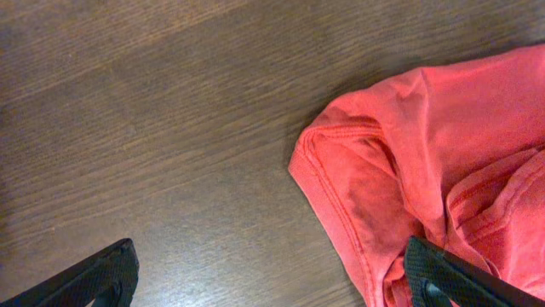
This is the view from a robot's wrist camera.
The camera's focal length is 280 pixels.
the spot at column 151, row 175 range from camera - 0.214m
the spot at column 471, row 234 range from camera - 0.202m
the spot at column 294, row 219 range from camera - 0.222m
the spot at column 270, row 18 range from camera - 0.195m
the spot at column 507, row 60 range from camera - 0.196m
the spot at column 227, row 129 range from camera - 0.209m
